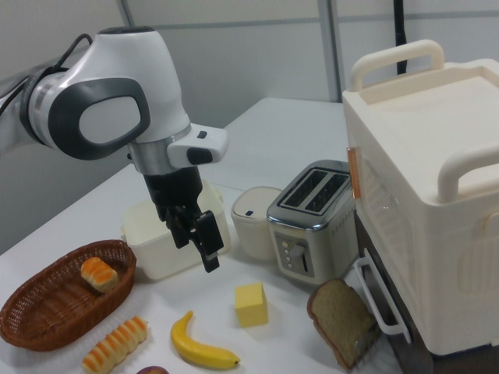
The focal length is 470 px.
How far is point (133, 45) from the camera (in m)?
0.540
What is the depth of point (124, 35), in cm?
53.7
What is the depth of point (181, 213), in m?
0.668
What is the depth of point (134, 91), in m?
0.541
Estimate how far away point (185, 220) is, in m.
0.666
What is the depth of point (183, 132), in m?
0.608
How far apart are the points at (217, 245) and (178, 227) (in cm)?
11.7
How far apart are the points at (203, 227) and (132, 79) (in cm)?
21.4
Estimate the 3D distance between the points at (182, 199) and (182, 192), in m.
0.009
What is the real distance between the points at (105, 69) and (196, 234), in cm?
25.8
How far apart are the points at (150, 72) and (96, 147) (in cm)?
11.0
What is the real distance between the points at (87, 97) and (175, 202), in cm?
19.1
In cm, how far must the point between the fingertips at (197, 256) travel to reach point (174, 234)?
5.3
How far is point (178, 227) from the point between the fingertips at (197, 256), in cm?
5.7
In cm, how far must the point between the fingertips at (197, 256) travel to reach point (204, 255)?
5.9
